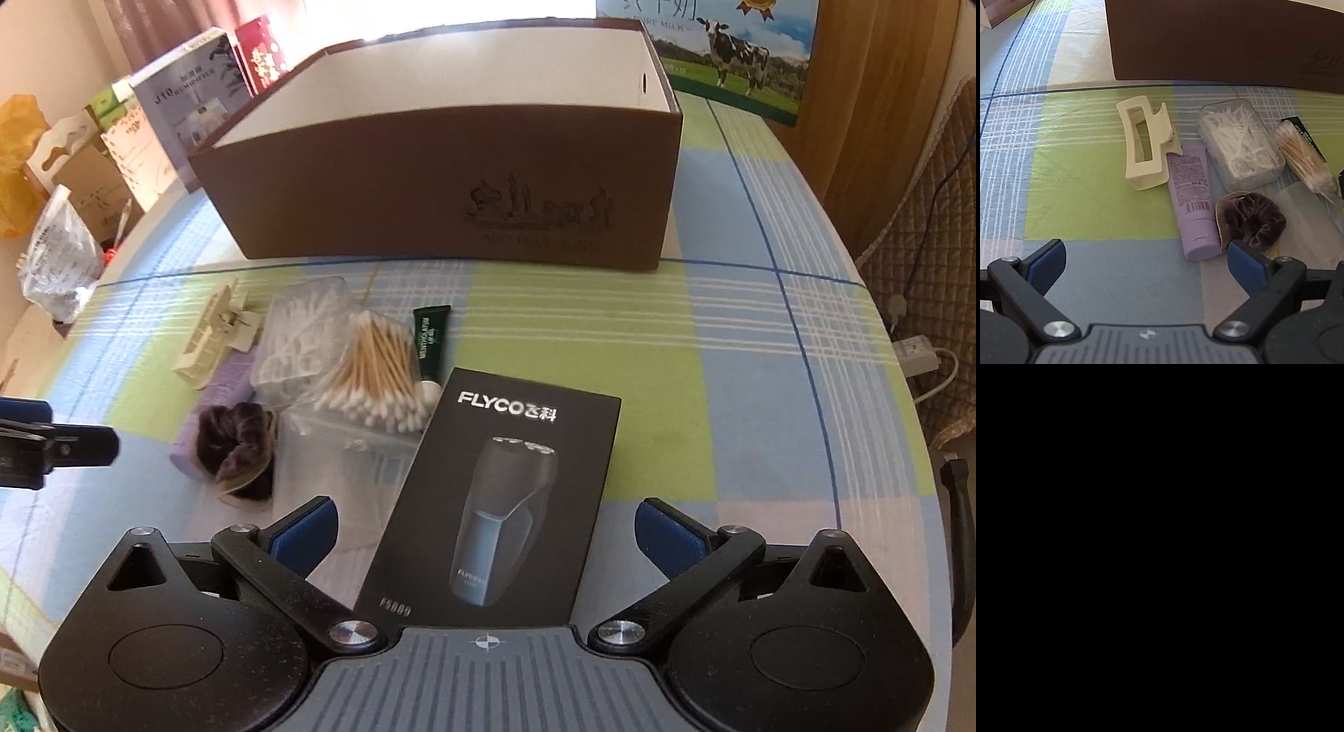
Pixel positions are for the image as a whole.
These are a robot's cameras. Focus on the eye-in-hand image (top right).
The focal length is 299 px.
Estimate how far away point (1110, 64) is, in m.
0.34
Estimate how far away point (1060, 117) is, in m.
0.30
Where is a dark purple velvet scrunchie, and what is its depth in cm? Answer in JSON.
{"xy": [1251, 223], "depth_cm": 21.3}
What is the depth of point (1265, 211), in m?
0.21
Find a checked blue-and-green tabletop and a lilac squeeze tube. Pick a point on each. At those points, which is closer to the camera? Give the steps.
Checked blue-and-green tabletop: at (1001, 165), depth ~ 27.7 cm
Lilac squeeze tube: at (1191, 203), depth ~ 23.0 cm
Compare the depths: 23.0 < 27.7
Closer: lilac squeeze tube
